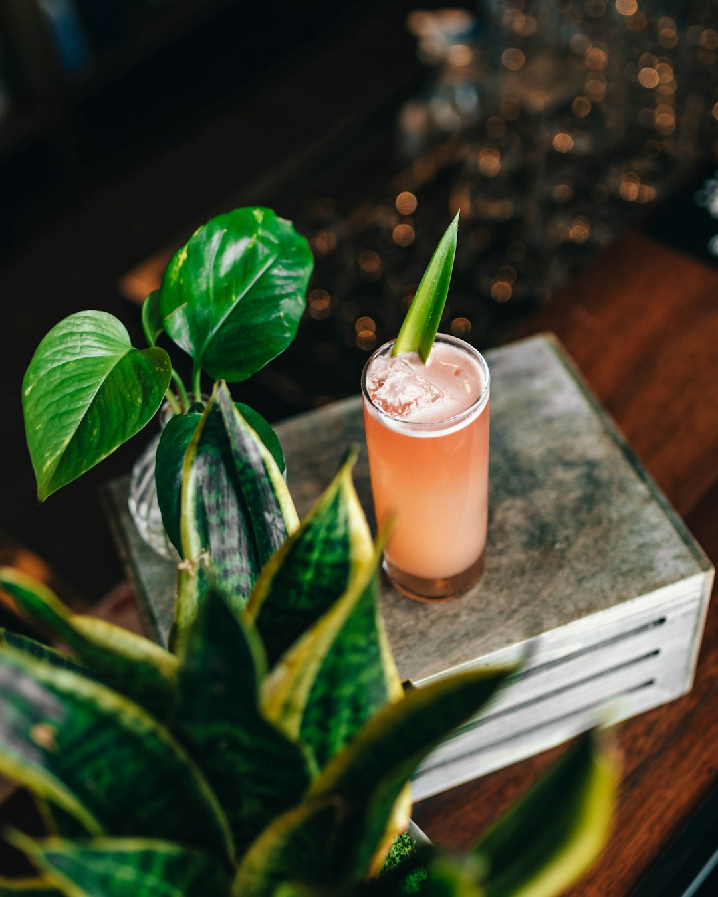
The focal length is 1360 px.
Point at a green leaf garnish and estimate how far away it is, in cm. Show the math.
Location: (429, 299)
Opposite edges: (411, 350), (458, 213)
Apparent span = √((458 - 411)² + (350 - 213)²) = 145 px
Real span ≈ 6.9 cm
Distance from the camera = focal length × real span / apparent span = 1360 × 6.9 / 145 = 64.7 cm
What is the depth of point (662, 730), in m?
0.79
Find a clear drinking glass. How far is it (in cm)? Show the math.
Location: (432, 482)
Opposite edges: (432, 599), (439, 333)
Apparent span = √((439 - 432)² + (599 - 333)²) = 266 px
Real span ≈ 13.9 cm
Distance from the camera = focal length × real span / apparent span = 1360 × 13.9 / 266 = 71.1 cm
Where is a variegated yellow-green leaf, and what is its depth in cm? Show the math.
Location: (228, 510)
Opposite edges: (177, 645), (225, 383)
Apparent span = √((225 - 177)² + (645 - 383)²) = 266 px
Real span ≈ 12.0 cm
Distance from the camera = focal length × real span / apparent span = 1360 × 12.0 / 266 = 61.4 cm
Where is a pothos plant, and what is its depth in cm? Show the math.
Location: (195, 315)
Opposite edges: (30, 446), (305, 240)
Apparent span = √((305 - 30)² + (446 - 240)²) = 344 px
Real span ≈ 17.7 cm
Distance from the camera = focal length × real span / apparent span = 1360 × 17.7 / 344 = 70.0 cm
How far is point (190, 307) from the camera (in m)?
0.70
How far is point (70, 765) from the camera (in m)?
0.50
